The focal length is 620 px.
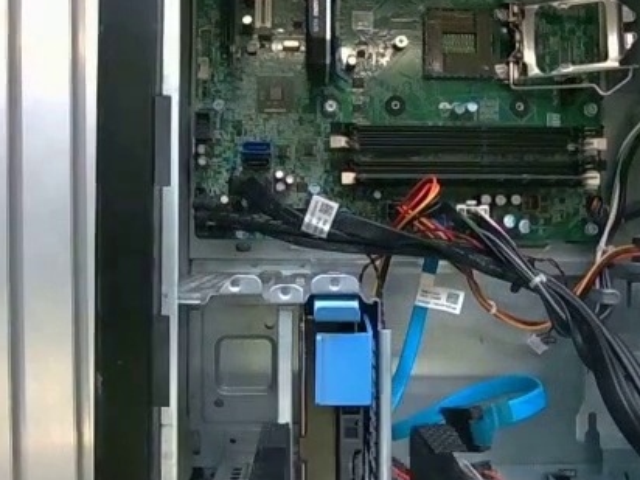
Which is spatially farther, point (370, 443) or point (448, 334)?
point (448, 334)

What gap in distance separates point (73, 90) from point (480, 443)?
0.317 meters

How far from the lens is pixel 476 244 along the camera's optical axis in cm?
31.7

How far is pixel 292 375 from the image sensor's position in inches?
9.12

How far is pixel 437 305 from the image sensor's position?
330mm

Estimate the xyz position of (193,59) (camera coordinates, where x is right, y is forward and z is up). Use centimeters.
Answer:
(-7.6, 36.4, 10.8)

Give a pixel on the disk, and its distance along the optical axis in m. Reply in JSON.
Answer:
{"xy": [340, 372], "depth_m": 0.228}

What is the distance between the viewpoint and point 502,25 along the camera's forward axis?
1.205 feet

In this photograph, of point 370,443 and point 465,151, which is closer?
point 370,443

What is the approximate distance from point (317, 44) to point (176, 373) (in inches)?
6.70

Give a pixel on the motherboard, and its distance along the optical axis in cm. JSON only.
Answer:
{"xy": [441, 39], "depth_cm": 36.6}

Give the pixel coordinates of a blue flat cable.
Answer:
(491, 406)

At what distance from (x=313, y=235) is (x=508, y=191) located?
5.26 inches

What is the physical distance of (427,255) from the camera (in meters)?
0.306

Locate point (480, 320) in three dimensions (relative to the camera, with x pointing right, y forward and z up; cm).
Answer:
(10.0, 38.7, -5.0)

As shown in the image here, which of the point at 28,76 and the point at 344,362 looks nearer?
the point at 344,362

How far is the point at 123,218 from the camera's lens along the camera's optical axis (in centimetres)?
20.7

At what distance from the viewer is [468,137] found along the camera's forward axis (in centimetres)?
36.1

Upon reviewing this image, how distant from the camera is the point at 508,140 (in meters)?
0.361

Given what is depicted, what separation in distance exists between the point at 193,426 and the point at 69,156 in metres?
0.184
